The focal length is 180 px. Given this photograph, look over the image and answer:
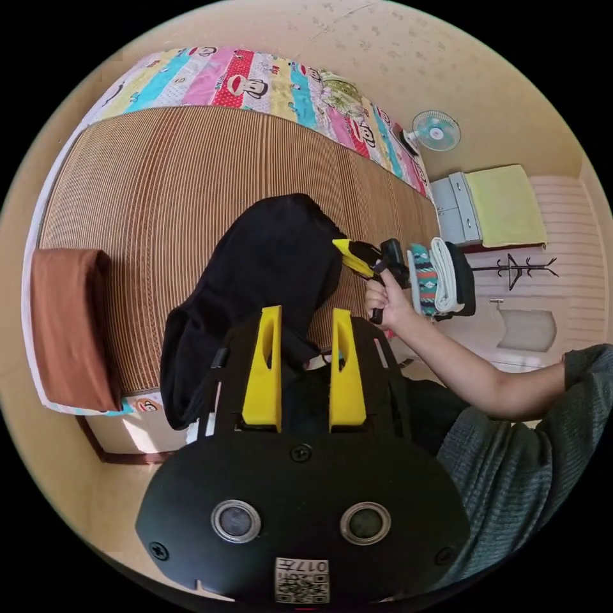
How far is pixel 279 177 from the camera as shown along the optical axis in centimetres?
46.0

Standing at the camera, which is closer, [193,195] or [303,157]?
[193,195]

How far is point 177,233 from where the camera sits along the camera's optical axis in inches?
13.48

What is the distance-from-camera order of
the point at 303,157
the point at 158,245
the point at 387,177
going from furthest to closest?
the point at 387,177, the point at 303,157, the point at 158,245

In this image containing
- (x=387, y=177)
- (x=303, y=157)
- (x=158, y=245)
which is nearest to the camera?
(x=158, y=245)

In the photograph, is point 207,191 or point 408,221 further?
point 408,221

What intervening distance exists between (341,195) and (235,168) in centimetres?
38.8

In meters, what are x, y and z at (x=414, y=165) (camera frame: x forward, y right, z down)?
(0.942, 0.792, -1.120)

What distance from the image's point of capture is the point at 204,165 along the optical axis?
339 mm

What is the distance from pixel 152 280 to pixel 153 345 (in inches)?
6.05

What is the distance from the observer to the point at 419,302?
819 millimetres

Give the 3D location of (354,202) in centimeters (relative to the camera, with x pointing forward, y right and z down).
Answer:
(62.2, 17.3, -43.6)

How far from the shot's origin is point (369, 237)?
66.8 cm

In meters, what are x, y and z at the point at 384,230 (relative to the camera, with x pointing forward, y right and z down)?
(0.721, 0.336, -0.373)

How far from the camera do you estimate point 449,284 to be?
2.176 ft

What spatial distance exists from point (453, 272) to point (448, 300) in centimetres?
12.9

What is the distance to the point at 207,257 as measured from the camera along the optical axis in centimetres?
38.9

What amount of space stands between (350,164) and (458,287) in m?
0.74

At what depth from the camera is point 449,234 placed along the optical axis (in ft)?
5.39

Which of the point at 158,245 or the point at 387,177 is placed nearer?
the point at 158,245

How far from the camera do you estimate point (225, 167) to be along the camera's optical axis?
37.5 cm

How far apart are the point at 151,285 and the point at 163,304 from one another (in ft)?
0.19

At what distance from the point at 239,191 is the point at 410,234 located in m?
0.88
